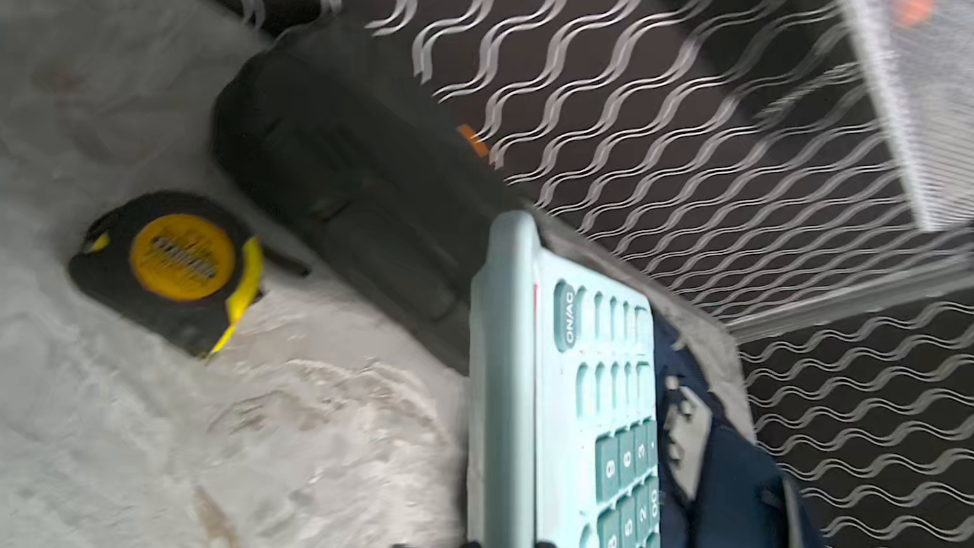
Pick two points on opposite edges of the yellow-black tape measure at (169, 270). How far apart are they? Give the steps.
Real span ≈ 7.3 cm
Opposite edges: (138, 324), (212, 199)
Span in the image = √((212 − 138)² + (324 − 199)²) = 145 px
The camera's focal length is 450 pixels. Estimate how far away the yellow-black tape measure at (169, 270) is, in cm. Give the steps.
Depth = focal length × real span ÷ span in the image = 450 × 7.3 ÷ 145 = 22.7 cm
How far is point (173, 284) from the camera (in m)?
0.226
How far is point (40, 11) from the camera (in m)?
0.239
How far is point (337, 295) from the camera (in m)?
0.314
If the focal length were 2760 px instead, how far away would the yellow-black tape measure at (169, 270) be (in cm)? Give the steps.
Depth = focal length × real span ÷ span in the image = 2760 × 7.3 ÷ 145 = 139.0 cm
